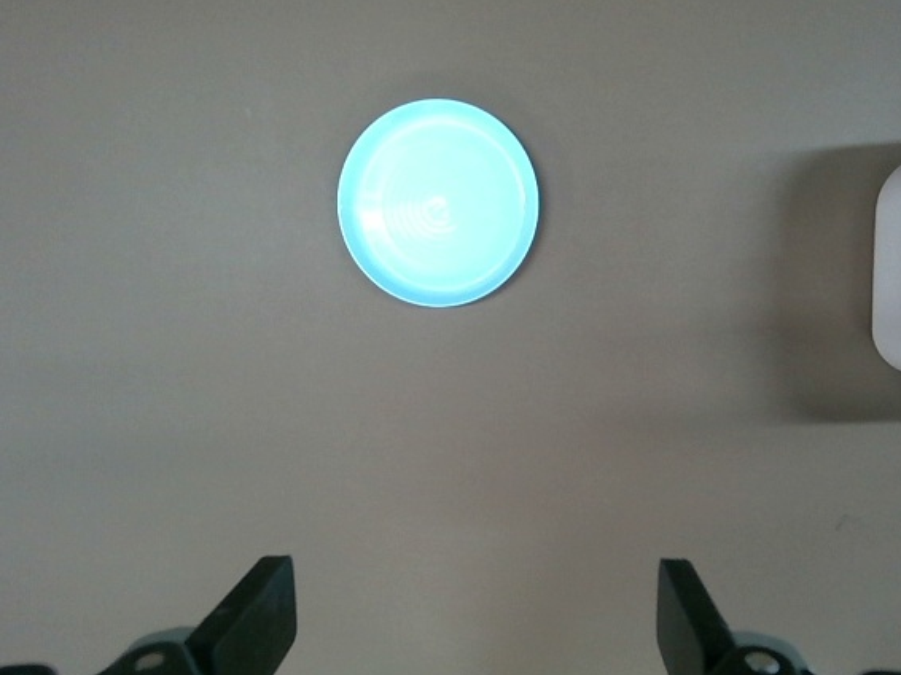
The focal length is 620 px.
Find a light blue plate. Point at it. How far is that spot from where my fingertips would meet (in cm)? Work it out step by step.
Where the fingertips would meet: pixel (475, 593), depth ≈ 16.4 cm
Light blue plate: pixel (436, 198), depth ≈ 57.6 cm
Ahead = object depth - fingertip depth = 57.6 - 16.4 = 41.2 cm
Right of the fingertips ≈ -6.2 cm
Down from the fingertips ≈ -21.4 cm
Distance = √(ahead² + right² + down²) = √(41.2² + (-6.2)² + (-21.4)²) = 46.8 cm
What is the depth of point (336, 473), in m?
0.630
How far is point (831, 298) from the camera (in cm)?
57.9
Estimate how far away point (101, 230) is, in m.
0.602
